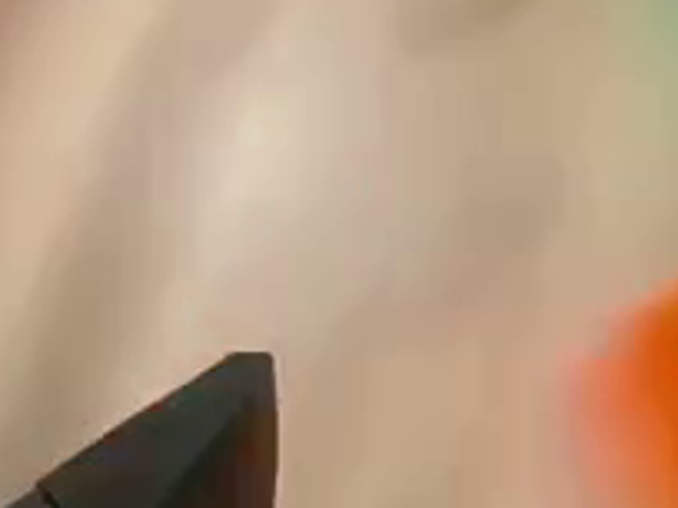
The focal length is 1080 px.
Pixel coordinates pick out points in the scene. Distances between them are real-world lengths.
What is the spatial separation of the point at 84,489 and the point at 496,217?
0.25m

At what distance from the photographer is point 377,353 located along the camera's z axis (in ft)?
0.98

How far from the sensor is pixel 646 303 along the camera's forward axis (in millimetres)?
319

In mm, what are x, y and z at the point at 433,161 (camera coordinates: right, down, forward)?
(28, -27, 311)

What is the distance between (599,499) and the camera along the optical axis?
30.6 cm

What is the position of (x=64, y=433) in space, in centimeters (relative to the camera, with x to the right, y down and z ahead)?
(-6.8, 4.5, 27.7)

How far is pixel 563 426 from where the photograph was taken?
1.007 feet

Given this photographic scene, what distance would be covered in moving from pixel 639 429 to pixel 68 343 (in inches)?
6.39

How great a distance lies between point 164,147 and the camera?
29.4cm

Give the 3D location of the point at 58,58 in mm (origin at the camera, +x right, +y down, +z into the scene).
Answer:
(-75, -53, 291)

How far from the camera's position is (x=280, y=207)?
0.30 m

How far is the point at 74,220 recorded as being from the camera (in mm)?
286

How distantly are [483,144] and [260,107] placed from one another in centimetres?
6.6

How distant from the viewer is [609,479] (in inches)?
12.11

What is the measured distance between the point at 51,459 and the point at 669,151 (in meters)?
0.20

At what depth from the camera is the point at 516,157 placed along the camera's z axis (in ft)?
1.04

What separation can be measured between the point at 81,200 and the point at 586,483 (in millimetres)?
160

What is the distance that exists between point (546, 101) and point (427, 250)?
6.1cm
